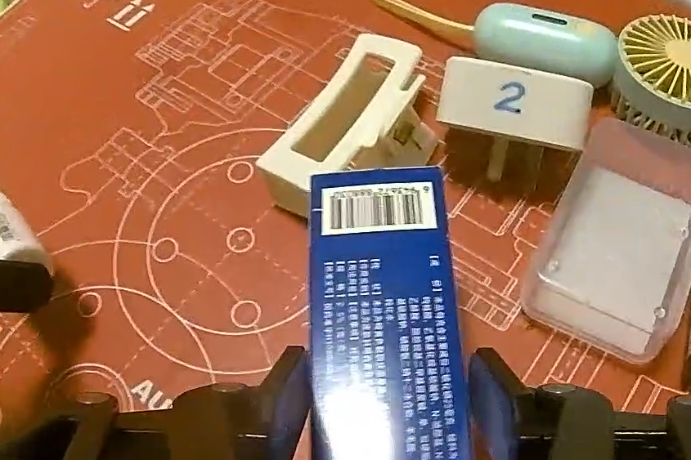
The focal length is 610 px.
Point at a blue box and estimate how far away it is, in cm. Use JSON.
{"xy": [392, 437], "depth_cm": 12.1}
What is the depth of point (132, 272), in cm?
23.7
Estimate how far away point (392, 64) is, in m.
0.26
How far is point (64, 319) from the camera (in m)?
0.23
